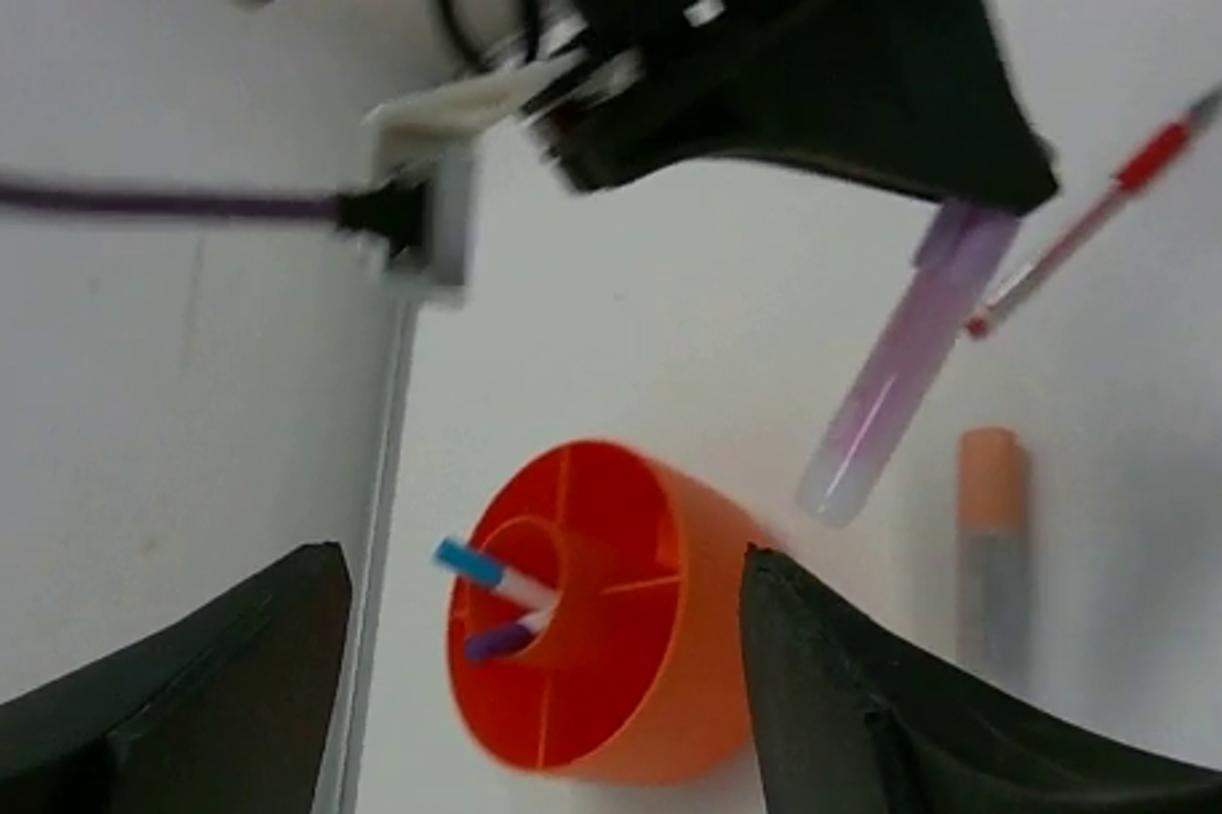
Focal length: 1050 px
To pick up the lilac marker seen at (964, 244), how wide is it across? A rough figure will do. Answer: 0.02 m.
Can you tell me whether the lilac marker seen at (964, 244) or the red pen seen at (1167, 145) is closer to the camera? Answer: The lilac marker.
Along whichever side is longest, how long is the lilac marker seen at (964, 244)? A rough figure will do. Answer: 0.09 m.
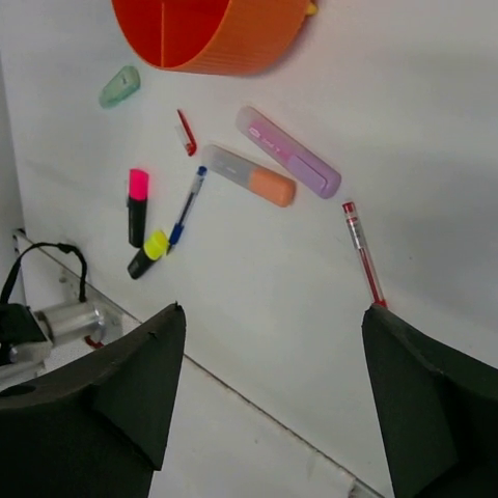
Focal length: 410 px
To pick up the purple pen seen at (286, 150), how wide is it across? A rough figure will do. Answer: 0.02 m.
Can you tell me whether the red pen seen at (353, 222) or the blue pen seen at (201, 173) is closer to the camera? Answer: The red pen.
